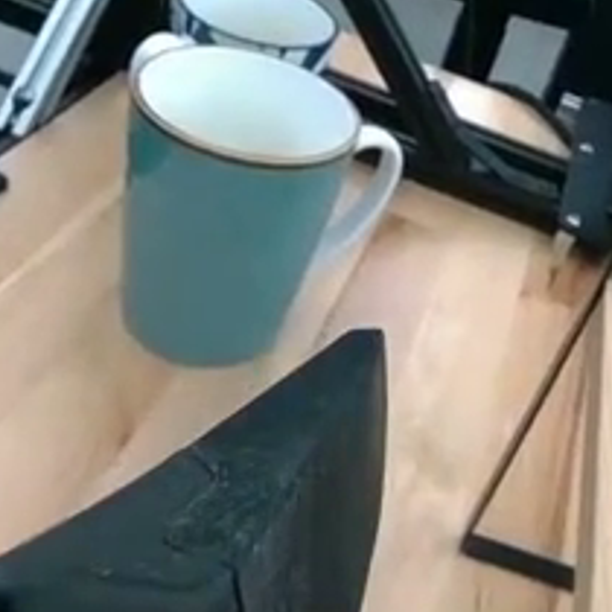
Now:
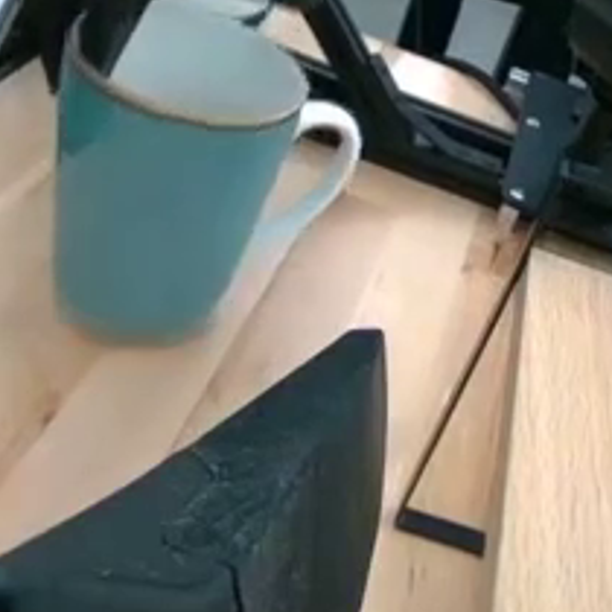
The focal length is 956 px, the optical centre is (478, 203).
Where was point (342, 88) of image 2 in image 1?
[401, 115]
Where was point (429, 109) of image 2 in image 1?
[485, 134]
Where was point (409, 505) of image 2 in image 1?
[476, 531]
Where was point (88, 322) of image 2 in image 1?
[159, 343]
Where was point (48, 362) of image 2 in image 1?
[123, 382]
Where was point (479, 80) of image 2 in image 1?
[531, 105]
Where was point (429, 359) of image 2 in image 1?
[491, 385]
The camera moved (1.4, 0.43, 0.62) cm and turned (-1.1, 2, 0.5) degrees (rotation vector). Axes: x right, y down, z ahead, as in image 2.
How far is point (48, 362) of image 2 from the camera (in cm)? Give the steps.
In image 1: (123, 382)
Lens distortion: small
Corrected for the turn = (123, 382) rotated by (1.1, -2, -0.5) degrees = (87, 369)
Disparity in x = 87 - 48 = 39 px
Pixels from centre = 87 - 478 = -391 px
Depth = (focal length * move right - pixels from centre * move ahead) / disparity = (956 * 1.4 - (-391) * 0.62) / 39 = (1338.4 - (-242.42)) / 39 = 1580.82 / 39 = 40.5 cm
